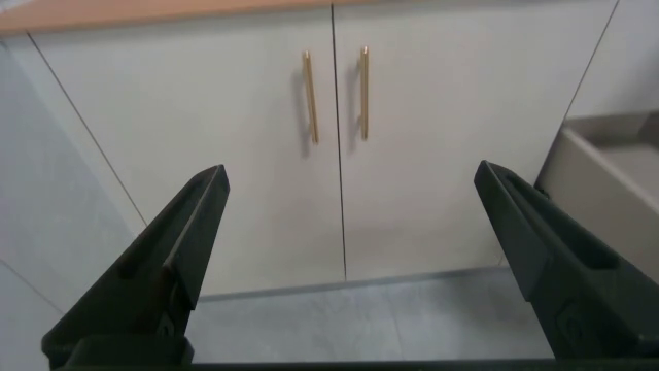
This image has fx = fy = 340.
Compared with the point at (332,335), is the double cabinet doors at pixel (335,123) farther from the camera? Return a boolean. Answer: false
The point at (136,52) or the point at (519,58): which one is nearer the camera? Answer: the point at (136,52)
Quick one: depth of the point at (315,176), in inches? Answer: roughly 24.1 inches
How do the point at (4,271) and the point at (181,177) compare, which is closer to the camera? Answer: the point at (4,271)
Can you measure the point at (519,58) to the point at (315,176), in inches? Answer: roughly 14.8 inches
What's the depth of the point at (221,36) in this frame, in inches? Answer: roughly 16.9 inches
